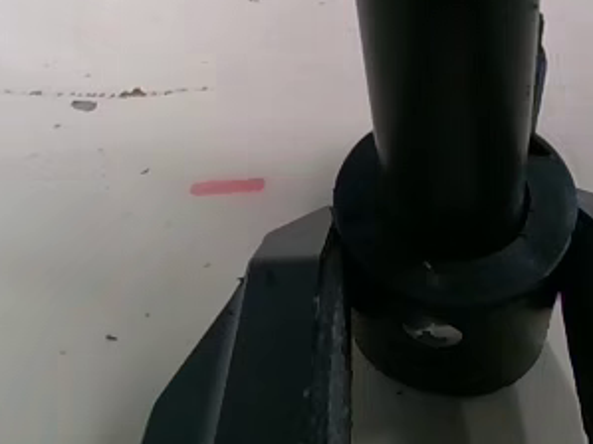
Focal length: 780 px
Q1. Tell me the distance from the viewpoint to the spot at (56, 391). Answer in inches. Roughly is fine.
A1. About 4 inches.

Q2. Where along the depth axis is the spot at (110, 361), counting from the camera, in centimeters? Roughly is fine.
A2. Its depth is about 11 centimeters.

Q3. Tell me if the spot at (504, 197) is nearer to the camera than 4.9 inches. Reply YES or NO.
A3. YES

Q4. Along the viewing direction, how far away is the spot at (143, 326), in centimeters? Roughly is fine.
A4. Approximately 11 centimeters.

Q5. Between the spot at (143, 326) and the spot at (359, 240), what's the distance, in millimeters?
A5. The distance is about 41 millimeters.

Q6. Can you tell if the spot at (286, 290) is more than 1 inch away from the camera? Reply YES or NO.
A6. YES

